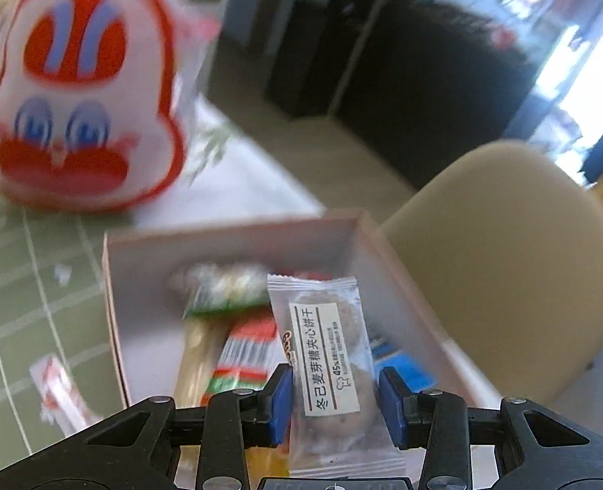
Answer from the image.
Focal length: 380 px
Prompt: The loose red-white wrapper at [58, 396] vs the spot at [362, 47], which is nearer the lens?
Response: loose red-white wrapper at [58, 396]

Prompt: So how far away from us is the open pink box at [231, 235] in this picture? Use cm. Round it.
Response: 26

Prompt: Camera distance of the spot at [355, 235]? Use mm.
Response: 311

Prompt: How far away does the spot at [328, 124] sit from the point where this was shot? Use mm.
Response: 2348

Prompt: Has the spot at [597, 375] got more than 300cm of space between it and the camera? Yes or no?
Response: No.

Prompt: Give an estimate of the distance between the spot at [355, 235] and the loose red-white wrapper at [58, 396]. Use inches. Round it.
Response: 10

